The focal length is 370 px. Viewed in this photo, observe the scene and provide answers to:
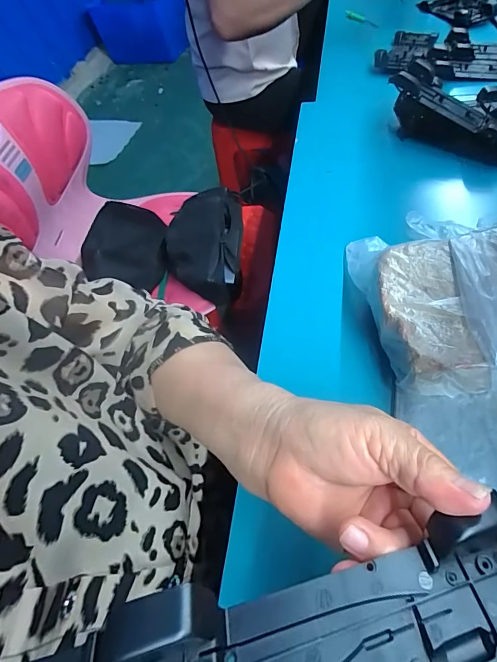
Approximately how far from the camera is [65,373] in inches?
10.82

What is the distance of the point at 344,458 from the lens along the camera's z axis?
0.622 feet

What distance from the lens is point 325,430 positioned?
7.82 inches

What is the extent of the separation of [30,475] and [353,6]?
96.5 centimetres

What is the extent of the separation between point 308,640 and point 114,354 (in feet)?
0.701

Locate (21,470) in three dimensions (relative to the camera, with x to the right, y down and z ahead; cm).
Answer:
(-11.2, 6.6, 23.5)

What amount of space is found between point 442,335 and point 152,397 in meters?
0.224

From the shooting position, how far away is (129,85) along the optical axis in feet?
7.289

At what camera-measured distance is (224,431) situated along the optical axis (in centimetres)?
25.6

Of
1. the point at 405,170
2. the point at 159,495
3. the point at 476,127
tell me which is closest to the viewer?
the point at 159,495

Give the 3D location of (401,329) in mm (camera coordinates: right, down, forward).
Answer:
(117, -3, 268)

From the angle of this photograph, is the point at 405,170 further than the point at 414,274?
Yes

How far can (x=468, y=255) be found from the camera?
0.264 meters

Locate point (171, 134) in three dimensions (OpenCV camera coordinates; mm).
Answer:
(-393, -1059, 1915)

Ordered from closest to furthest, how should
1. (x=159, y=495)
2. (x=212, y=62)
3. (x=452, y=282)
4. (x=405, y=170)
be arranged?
(x=452, y=282) → (x=159, y=495) → (x=405, y=170) → (x=212, y=62)

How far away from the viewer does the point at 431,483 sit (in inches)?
6.37

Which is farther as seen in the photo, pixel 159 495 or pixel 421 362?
pixel 159 495

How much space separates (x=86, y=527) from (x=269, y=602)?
14.4 centimetres

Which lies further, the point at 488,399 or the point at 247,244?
the point at 247,244

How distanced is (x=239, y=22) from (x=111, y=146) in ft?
5.245

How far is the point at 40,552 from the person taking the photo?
0.808 ft

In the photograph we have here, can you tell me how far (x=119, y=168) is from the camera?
1874 mm
